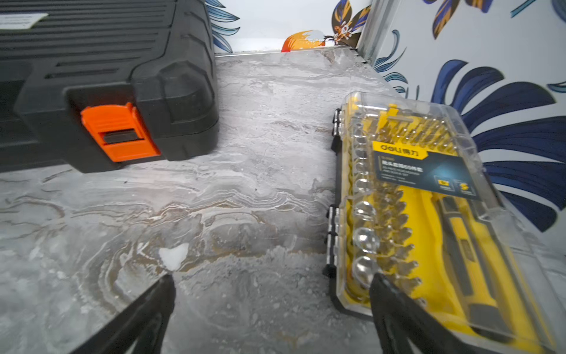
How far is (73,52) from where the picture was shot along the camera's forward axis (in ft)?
0.56

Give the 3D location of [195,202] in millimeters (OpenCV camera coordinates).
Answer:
(-73, 25, 180)

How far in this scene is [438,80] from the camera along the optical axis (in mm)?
278

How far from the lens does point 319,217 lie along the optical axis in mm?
175

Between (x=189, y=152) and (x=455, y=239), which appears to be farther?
(x=189, y=152)

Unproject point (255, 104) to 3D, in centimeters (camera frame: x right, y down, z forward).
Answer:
(-2.7, -8.9, 27.3)

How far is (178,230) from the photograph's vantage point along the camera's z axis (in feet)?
0.54

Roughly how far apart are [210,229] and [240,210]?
0.095ft

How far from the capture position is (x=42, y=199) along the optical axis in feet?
0.57

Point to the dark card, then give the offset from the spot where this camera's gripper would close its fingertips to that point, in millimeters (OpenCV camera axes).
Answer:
(425, 174), offset (125, -50, 70)

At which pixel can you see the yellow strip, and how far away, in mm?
[398,150], 181 mm

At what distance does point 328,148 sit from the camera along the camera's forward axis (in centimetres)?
22.6

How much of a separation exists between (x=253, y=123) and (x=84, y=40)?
17.5 cm

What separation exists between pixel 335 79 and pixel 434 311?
12.32 inches

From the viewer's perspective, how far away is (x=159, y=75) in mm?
160

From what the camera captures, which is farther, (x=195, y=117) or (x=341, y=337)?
(x=195, y=117)

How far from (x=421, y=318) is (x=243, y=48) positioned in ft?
1.50

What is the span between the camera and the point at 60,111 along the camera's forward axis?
142 mm
